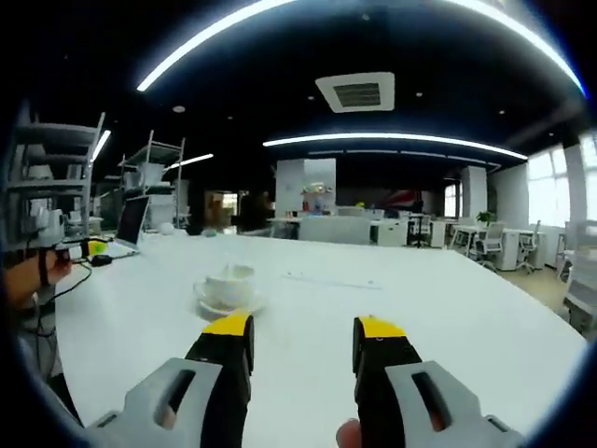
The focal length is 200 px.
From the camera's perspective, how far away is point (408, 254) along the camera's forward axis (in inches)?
31.62

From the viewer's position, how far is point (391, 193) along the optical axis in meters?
4.94

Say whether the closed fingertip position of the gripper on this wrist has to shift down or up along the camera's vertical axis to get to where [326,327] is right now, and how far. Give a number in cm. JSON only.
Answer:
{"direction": "down", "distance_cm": 11.0}

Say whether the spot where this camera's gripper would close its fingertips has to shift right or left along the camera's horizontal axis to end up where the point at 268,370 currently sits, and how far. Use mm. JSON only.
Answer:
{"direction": "left", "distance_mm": 53}

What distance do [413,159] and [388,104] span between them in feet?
10.65

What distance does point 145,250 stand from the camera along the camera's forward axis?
2.258 feet

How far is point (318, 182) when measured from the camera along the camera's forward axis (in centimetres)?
421.6

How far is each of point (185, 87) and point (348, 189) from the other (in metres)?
4.49

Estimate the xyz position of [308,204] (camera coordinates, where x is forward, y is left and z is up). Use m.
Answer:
(4.236, -0.114, 0.444)

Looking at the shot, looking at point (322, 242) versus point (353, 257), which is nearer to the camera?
point (353, 257)

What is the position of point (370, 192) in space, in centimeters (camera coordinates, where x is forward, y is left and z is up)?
(506.3, -183.0, 88.4)

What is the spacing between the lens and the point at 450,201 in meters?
4.54

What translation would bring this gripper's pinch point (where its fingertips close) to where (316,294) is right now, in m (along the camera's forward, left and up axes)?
(0.296, -0.019, -0.100)

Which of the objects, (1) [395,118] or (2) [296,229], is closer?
(1) [395,118]

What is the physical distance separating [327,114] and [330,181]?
1.55 m

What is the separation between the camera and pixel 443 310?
294 mm

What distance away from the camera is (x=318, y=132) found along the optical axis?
12.180 ft

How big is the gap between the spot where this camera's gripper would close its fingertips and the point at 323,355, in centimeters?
14.9

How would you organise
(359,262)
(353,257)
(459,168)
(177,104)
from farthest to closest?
(459,168) > (177,104) > (353,257) > (359,262)

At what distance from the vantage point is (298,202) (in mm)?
5497

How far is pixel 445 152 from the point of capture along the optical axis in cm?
381.3

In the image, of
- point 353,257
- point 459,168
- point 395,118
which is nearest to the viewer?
point 353,257

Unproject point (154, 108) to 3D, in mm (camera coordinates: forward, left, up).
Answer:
(2141, 2483, 1951)

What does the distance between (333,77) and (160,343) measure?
8.074ft

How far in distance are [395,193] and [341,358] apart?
5.41m

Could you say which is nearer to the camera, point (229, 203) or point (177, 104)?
point (177, 104)

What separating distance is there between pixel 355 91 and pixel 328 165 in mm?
2267
